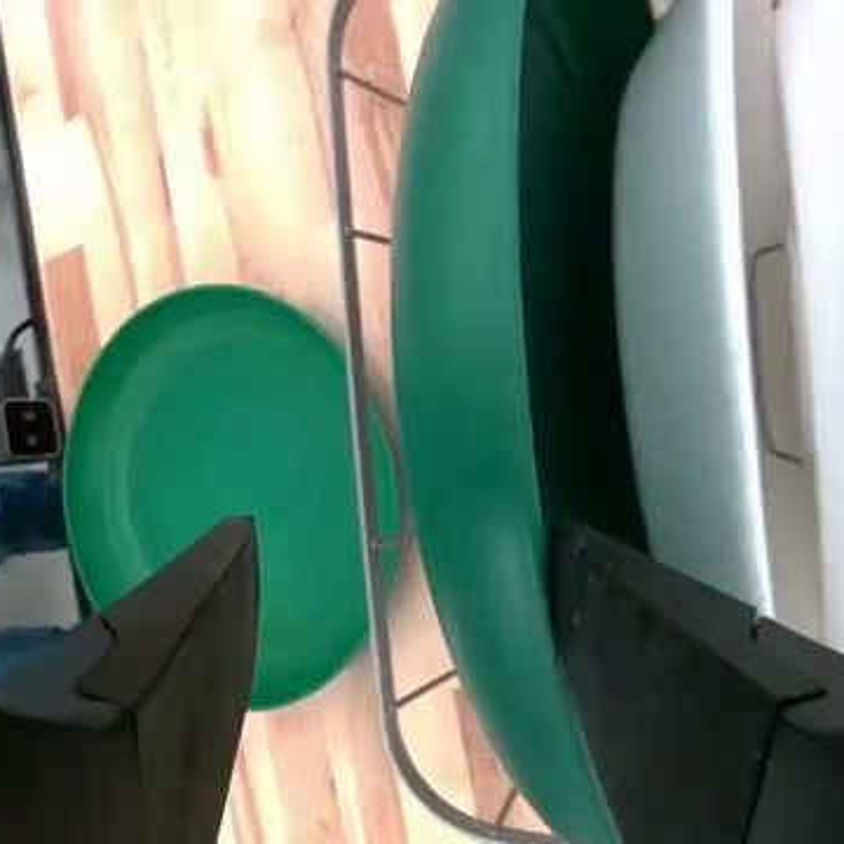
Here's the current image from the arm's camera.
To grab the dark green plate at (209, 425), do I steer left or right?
left
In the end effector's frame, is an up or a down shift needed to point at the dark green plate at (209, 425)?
Down.
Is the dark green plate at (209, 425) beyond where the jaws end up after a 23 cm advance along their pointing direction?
Yes.
